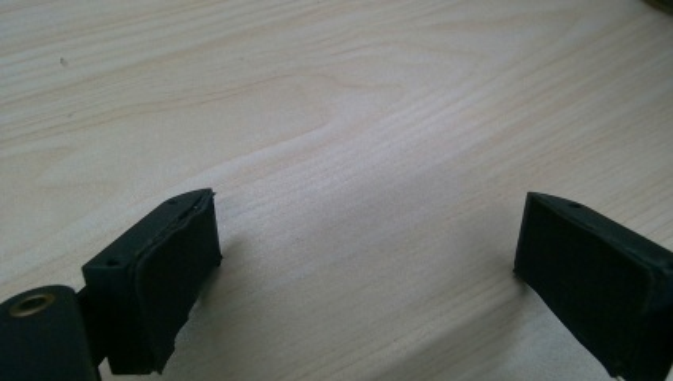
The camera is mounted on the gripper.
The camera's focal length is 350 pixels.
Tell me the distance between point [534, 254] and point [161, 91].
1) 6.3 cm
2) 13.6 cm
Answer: 2)
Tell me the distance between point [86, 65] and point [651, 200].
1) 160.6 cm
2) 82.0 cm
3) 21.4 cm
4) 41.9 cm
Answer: 3)
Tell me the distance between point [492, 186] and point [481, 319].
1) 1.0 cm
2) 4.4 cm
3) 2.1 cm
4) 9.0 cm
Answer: 2)
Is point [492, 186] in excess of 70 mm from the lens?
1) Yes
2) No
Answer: 1)
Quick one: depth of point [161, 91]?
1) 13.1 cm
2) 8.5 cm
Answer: 1)
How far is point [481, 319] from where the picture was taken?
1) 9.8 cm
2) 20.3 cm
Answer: 1)
